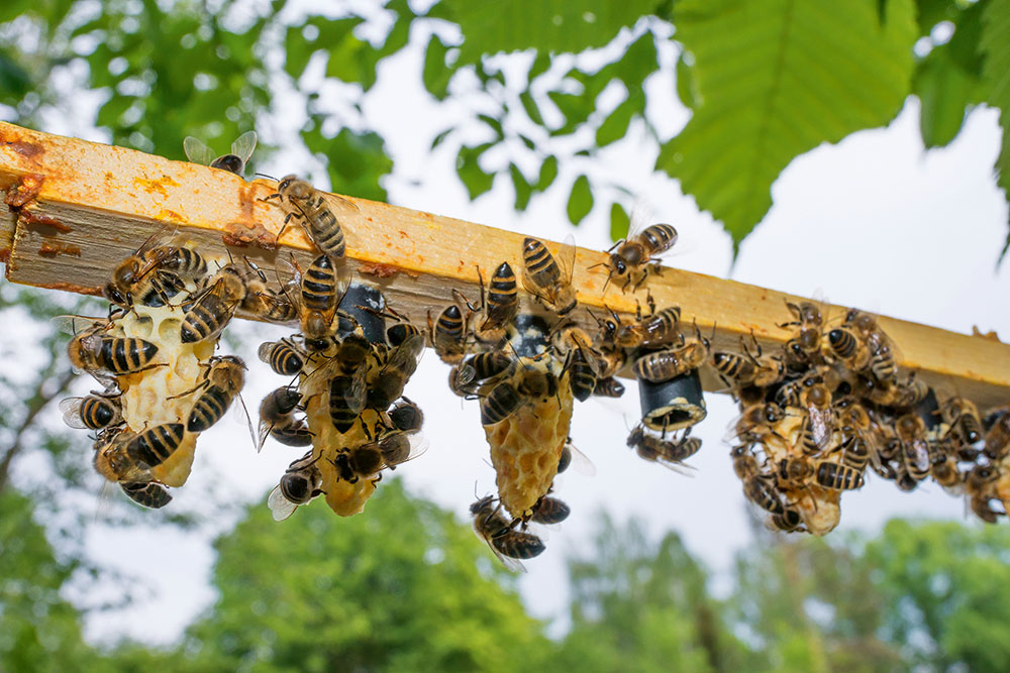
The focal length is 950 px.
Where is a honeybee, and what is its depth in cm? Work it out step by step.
Position in the image: (155, 271)
Edges: (105, 296), (197, 252)
Size in the image = √((197 - 105)² + (296 - 252)²) = 102 px
True size ≈ 1.3 cm
Distance = focal length × true size / size in the image = 950 × 1.3 / 102 = 12.1 cm
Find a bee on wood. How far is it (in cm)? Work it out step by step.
Position in the image: (320, 301)
Edges: (313, 350), (326, 255)
Size in the image = √((326 - 313)² + (350 - 255)²) = 96 px
True size ≈ 1.2 cm
Distance = focal length × true size / size in the image = 950 × 1.2 / 96 = 11.9 cm
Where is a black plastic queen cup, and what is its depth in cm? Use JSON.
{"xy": [672, 403], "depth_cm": 14.8}
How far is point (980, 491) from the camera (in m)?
0.188
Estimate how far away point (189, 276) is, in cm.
12.2
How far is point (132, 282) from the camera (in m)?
0.117
